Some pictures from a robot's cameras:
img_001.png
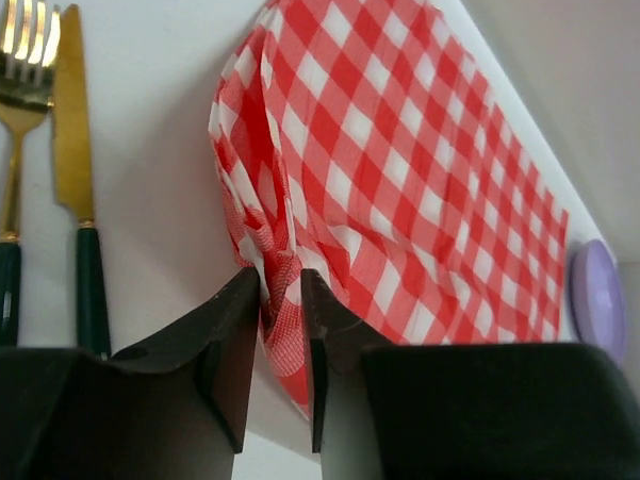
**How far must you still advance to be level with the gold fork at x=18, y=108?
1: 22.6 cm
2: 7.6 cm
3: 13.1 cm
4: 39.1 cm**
2

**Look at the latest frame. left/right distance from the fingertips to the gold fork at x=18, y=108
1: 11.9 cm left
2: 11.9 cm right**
1

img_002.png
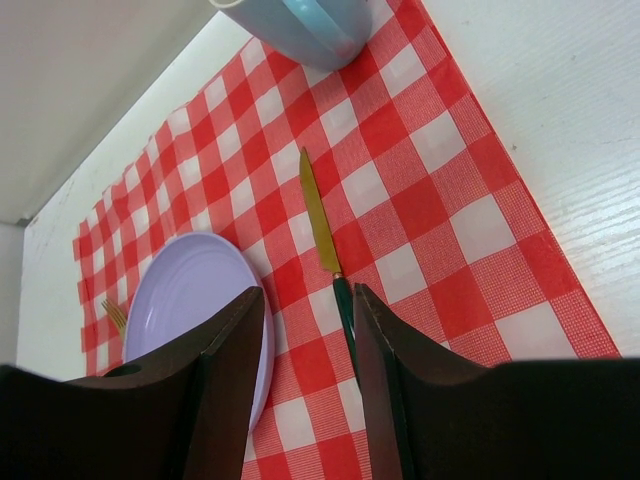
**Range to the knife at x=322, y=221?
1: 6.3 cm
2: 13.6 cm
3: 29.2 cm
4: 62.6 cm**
3

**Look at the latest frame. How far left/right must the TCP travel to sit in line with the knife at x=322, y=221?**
0.6 cm right

